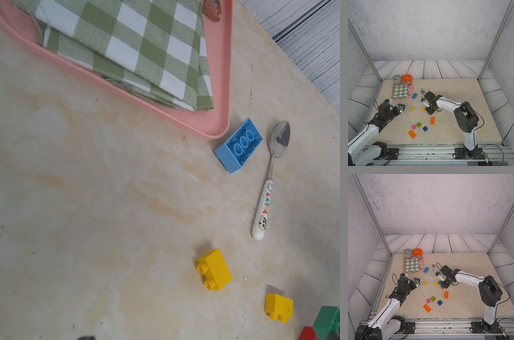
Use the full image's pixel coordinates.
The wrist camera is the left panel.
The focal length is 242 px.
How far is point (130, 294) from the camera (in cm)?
19.2
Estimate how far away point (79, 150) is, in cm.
19.2
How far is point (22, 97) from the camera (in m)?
0.175
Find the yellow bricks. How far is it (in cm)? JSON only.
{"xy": [214, 270], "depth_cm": 22.8}
